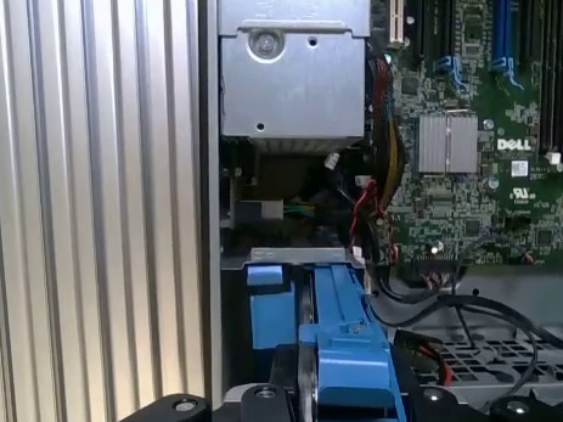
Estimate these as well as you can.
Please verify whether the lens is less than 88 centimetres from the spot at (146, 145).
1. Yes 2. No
1. Yes
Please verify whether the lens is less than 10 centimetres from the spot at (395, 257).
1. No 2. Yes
1. No
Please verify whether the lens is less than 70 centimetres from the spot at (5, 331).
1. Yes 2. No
1. Yes
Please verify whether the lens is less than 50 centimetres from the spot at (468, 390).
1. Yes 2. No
1. Yes
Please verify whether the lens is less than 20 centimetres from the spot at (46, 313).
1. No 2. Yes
1. No
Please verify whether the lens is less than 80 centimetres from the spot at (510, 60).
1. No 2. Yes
2. Yes
